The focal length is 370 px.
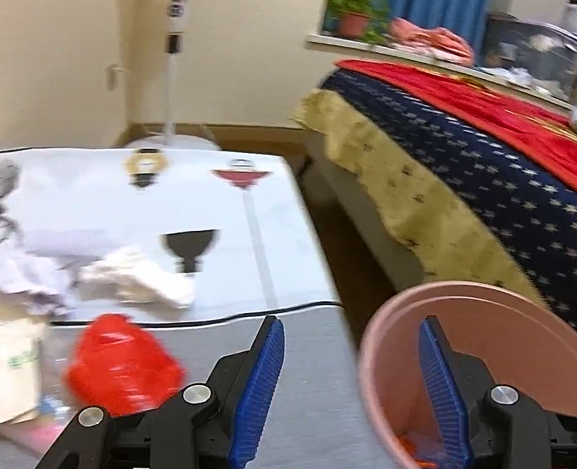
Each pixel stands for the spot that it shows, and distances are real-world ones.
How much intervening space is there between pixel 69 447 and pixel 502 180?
462 millimetres

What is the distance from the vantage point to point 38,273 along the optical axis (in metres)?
0.255

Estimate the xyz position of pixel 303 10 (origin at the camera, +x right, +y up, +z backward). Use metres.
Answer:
(0.026, 0.923, -1.332)

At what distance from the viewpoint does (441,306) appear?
34.3 cm

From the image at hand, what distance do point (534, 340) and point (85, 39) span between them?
1.142 metres

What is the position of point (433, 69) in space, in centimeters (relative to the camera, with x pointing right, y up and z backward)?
(67.0, 79.6, -154.5)

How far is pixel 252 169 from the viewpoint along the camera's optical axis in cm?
50.3

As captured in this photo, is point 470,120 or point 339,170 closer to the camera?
point 470,120

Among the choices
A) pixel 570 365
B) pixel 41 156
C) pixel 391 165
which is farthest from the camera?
pixel 391 165

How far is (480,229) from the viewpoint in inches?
16.47

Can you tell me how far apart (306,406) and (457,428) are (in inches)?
6.67

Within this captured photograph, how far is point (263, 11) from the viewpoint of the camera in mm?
1300

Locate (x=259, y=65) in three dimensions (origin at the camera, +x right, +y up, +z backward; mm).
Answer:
(-141, 699, -1427)

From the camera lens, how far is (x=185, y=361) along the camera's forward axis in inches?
9.43

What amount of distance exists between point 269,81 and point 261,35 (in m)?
0.205

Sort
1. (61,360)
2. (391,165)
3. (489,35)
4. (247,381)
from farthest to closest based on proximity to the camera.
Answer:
(489,35) → (391,165) → (61,360) → (247,381)

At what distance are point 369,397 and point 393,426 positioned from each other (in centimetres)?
26.5

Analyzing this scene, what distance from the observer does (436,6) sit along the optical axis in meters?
1.901

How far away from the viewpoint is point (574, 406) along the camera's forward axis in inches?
9.94

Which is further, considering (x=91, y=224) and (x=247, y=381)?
(x=91, y=224)

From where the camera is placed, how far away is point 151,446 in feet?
0.204

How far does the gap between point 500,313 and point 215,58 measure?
4.620ft

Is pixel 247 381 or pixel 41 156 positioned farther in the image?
pixel 41 156
